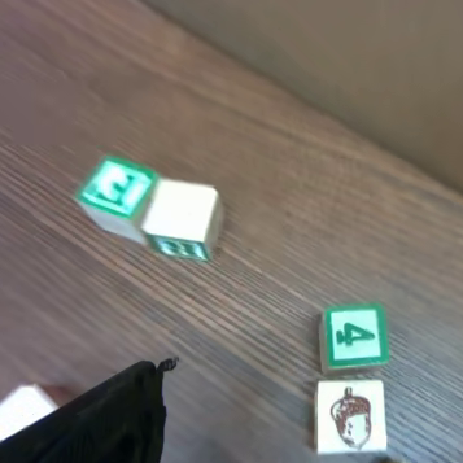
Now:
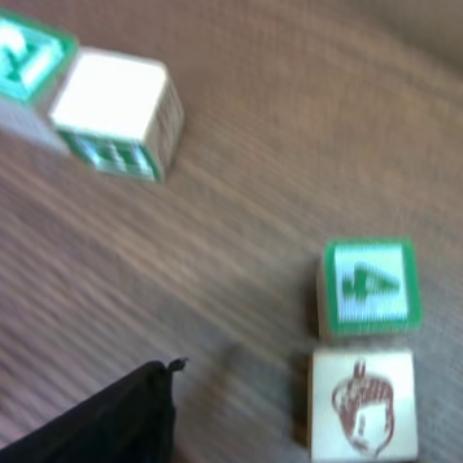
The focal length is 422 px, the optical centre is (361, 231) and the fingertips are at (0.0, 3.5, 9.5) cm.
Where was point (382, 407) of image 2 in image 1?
[363, 416]
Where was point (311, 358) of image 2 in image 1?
[317, 385]
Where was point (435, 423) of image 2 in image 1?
[402, 429]
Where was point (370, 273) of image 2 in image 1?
[354, 327]
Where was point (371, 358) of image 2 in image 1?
[356, 384]
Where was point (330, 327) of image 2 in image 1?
[328, 363]
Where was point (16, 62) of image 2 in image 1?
[121, 191]
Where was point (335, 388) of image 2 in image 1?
[332, 404]
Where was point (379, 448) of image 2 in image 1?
[361, 443]
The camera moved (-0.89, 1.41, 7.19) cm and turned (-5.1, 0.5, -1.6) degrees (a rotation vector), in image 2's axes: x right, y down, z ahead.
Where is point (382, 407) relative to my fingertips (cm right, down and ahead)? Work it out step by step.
Same point in image 1: (363, 416)
Lens distortion: small
With the camera's turn undone = (363, 416) rotated by (5.1, -0.5, 1.6) degrees = (355, 373)
Shift in y = 373 - 407 = -34 px
Pixels from centre = 373 - 231 = 142 px
Depth = (focal length * move down - pixels from centre * move ahead) / shift = (422 * 1.41 - 142 * 7.19) / (-34) = (595.02 - 1020.98) / (-34) = -425.96 / (-34) = 12.5 cm
Right of the camera = (x - centre x) * depth / focal length = (382 - 361) * 12.5 / 422 = 0.6 cm
Down from the camera = (y - centre y) * depth / focal length = (407 - 231) * 12.5 / 422 = 5.2 cm
From the fingertips = (right, down, depth) - fingertips = (0.6, 5.2, 12.5) - (0.0, 3.5, 9.5) = (0.6, 1.7, 3.0) cm
Between the fingers? no
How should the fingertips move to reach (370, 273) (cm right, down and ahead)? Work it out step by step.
Same point in image 1: (354, 327)
Lens distortion: small
With the camera's turn undone = (354, 327) rotated by (5.1, -0.5, 1.6) degrees = (348, 288)
Shift in x = 348 - 370 = -22 px
Pixels from centre = 348 - 361 = -13 px
Depth = (focal length * move right - pixels from centre * move ahead) / shift = (422 * (-0.89) - (-13) * 7.19) / (-22) = (-375.58 - (-93.47)) / (-22) = -282.11 / (-22) = 12.8 cm
Right of the camera = (x - centre x) * depth / focal length = (370 - 361) * 12.8 / 422 = 0.3 cm
Down from the camera = (y - centre y) * depth / focal length = (273 - 231) * 12.8 / 422 = 1.3 cm
From the fingertips = (right, down, depth) - fingertips = (0.3, 1.3, 12.8) - (0.0, 3.5, 9.5) = (0.3, -2.2, 3.3) cm
Between the fingers? no
